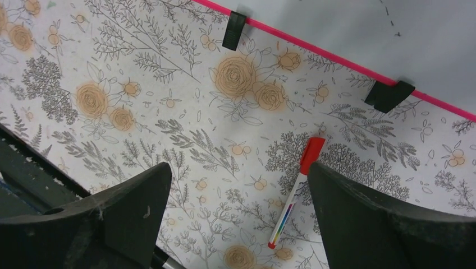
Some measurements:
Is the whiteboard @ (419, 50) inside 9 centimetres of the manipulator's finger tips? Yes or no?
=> no
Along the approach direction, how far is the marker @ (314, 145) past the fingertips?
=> 6.9 centimetres
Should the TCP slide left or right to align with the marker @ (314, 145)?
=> right
